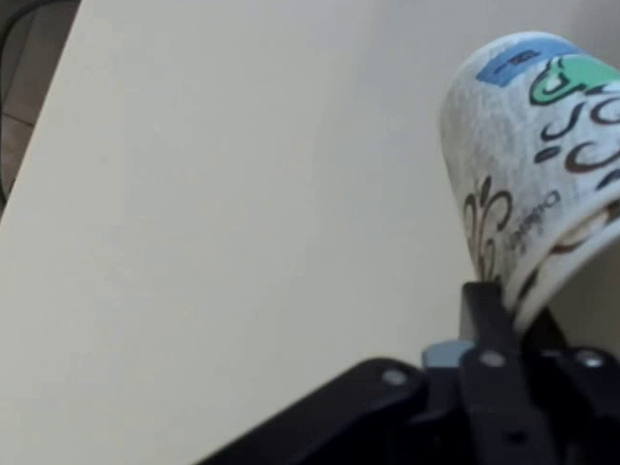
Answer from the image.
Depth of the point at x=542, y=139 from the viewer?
approximately 16.4 cm
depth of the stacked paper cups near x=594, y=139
approximately 15.2 cm
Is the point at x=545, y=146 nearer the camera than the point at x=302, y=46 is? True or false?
true
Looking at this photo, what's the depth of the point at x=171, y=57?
approximately 34.7 cm
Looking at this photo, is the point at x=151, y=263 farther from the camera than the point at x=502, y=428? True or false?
true
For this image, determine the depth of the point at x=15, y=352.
approximately 37.7 cm
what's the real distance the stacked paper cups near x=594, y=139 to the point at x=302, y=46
approximately 22.2 cm
